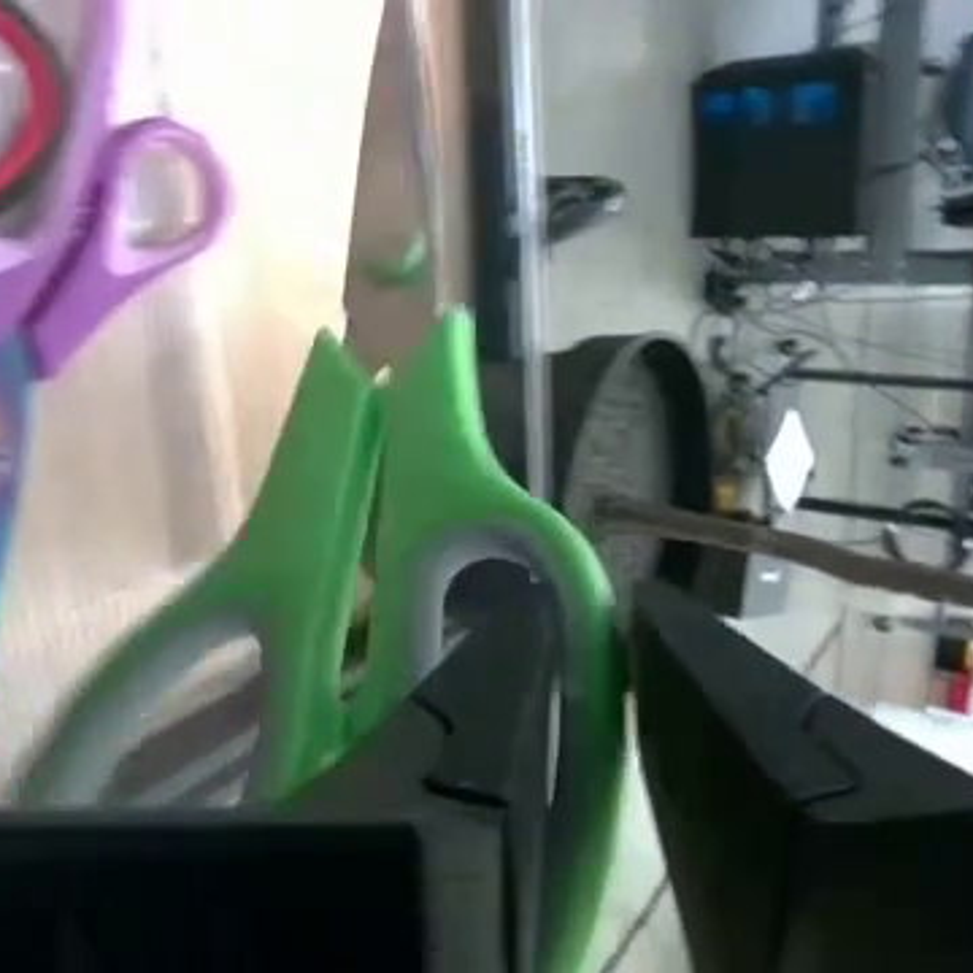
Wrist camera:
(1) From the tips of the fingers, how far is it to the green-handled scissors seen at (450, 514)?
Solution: 0.025 metres from the fingertips.
